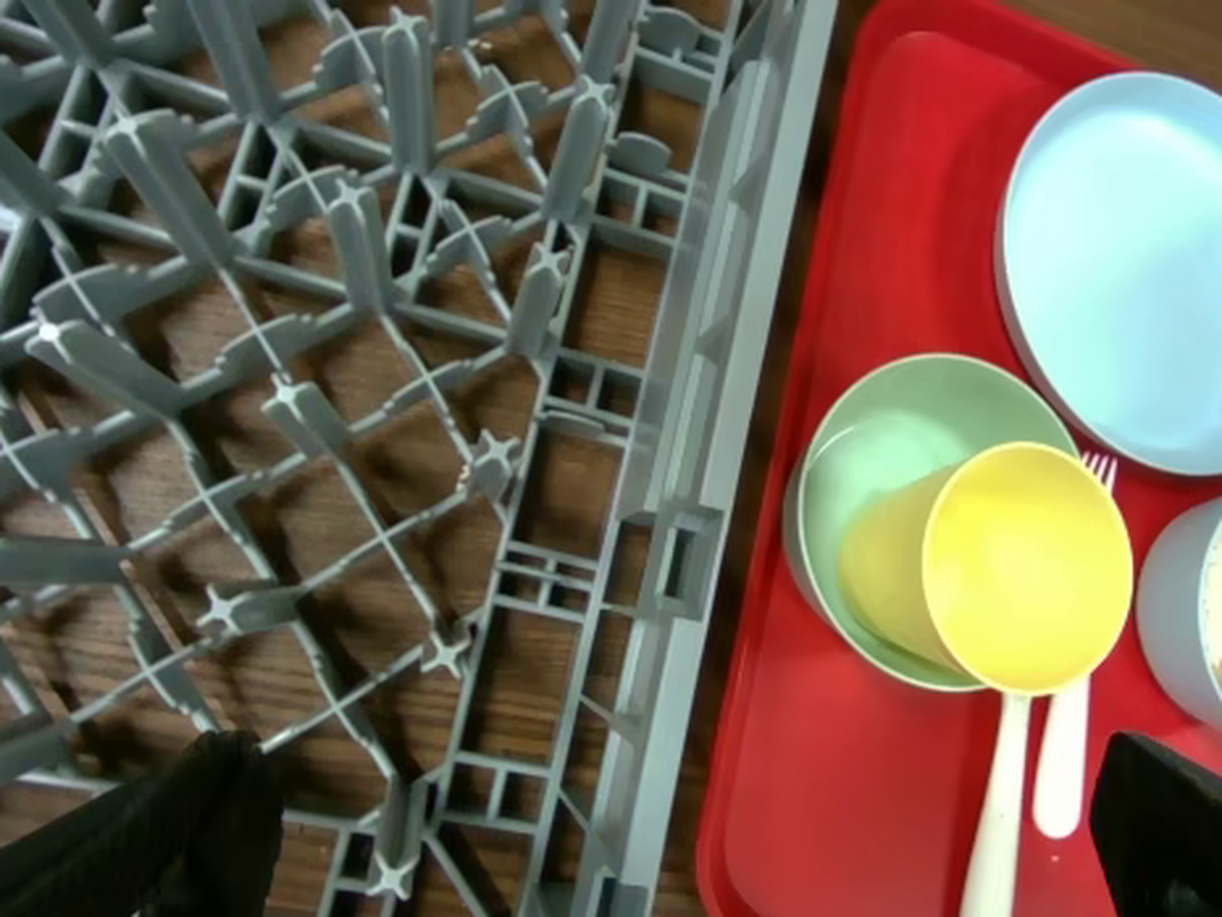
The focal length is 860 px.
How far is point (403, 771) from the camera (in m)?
0.280
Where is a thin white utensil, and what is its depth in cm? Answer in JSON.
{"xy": [1057, 800], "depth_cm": 34.5}
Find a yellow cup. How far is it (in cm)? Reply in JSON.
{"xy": [986, 563], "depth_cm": 32.0}
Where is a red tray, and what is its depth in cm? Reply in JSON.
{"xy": [852, 752], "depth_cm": 33.2}
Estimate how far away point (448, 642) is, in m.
0.282
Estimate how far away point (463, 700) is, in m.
0.283
